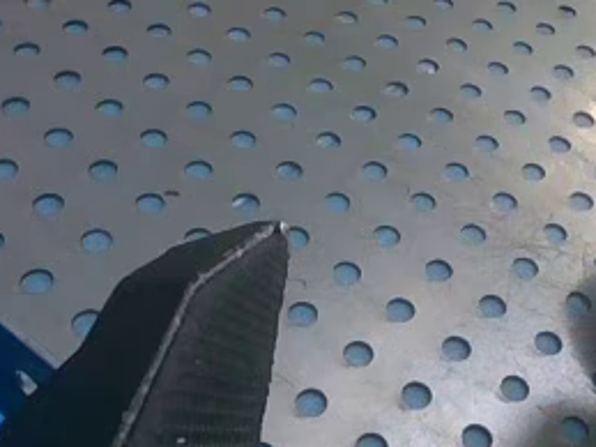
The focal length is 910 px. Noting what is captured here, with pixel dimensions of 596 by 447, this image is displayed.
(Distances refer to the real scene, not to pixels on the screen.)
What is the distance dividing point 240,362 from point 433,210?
0.126m

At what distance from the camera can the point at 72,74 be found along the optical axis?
232mm

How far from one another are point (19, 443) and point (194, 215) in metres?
0.136

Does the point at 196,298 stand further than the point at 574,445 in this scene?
No

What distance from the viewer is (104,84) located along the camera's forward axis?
22.9cm

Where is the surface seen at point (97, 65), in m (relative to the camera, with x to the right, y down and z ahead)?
(-0.049, -0.039, 0.233)

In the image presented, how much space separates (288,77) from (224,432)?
0.534 ft

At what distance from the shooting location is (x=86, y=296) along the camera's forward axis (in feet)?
0.612

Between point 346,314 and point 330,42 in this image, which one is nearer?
point 346,314

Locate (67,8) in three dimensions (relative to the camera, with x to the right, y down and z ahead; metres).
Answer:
(-0.059, -0.057, 0.247)

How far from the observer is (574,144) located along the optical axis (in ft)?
0.770

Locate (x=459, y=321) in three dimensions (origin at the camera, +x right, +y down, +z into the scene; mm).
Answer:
(34, 21, 192)

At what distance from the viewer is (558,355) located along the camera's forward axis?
0.616 ft

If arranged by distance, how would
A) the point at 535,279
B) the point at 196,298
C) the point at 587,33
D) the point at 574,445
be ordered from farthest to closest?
1. the point at 587,33
2. the point at 535,279
3. the point at 574,445
4. the point at 196,298

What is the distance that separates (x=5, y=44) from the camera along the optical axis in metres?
0.235

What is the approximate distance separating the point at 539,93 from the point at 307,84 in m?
0.066

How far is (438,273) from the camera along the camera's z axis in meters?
0.200

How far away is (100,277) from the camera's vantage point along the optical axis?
0.190 metres

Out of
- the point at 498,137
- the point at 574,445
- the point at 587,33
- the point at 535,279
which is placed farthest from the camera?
the point at 587,33

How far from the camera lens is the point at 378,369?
0.599 feet

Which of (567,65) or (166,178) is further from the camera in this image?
(567,65)

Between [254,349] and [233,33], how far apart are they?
0.169 m

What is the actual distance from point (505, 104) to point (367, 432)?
0.349ft
